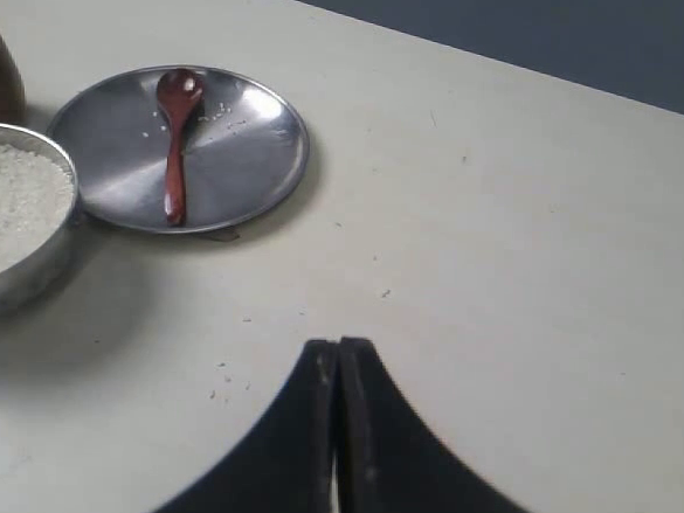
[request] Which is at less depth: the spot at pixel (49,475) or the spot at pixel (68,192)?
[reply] spot at pixel (49,475)
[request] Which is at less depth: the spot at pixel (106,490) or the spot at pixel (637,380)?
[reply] spot at pixel (106,490)
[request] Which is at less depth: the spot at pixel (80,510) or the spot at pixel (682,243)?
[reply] spot at pixel (80,510)
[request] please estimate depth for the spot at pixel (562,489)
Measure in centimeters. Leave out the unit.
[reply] 33.0
